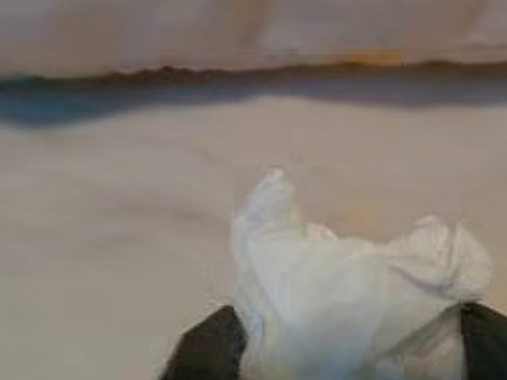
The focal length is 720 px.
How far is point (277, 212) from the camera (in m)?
0.107
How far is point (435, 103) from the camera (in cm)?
15.5
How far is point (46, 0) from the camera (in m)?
0.132
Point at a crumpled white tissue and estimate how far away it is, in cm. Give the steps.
Position in the image: (350, 288)
Endpoints: (240, 320), (458, 313)
Apparent size = sqrt((458 - 240)^2 + (320 - 313)^2) = 218 px
Real size ≈ 2.9 cm
Distance = focal length * real size / apparent size = 720 * 2.9 / 218 = 9.6 cm
